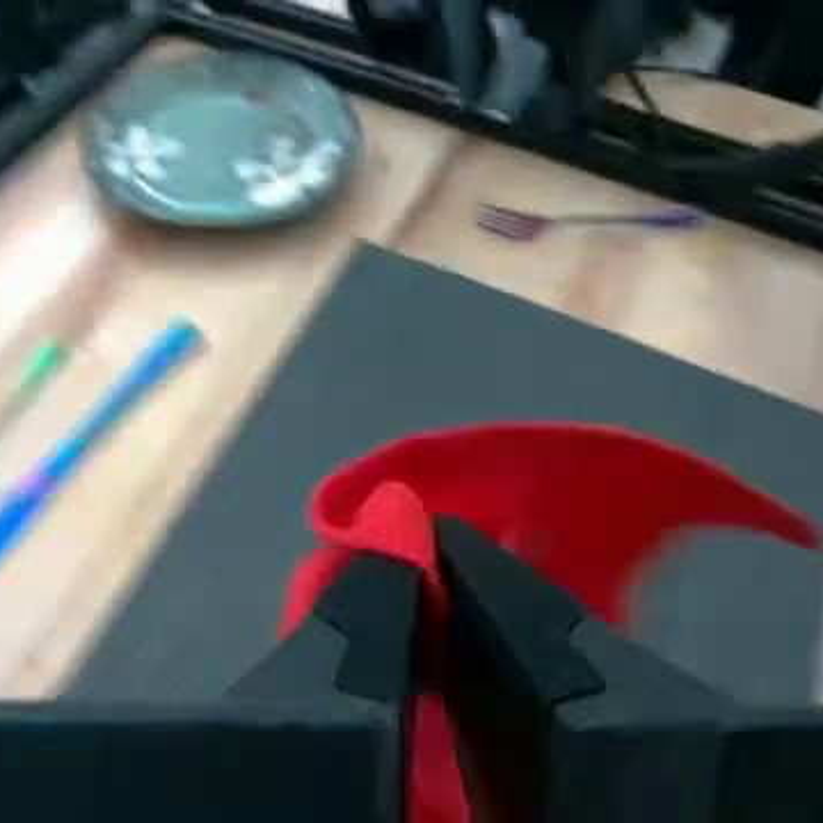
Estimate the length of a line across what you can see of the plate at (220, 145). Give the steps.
Actual size ≈ 21.4 cm
Opposite edges: (85, 139), (360, 139)
Apparent size = 360 - 85 = 275 px
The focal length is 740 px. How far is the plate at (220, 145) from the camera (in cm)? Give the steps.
Depth = focal length · actual size / apparent size = 740 · 21.4 / 275 = 57.6 cm
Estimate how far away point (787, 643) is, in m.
0.40
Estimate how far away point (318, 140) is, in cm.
59.5
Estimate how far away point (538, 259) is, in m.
0.55
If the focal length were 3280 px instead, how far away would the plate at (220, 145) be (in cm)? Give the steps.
Depth = focal length · actual size / apparent size = 3280 · 21.4 / 275 = 255.2 cm
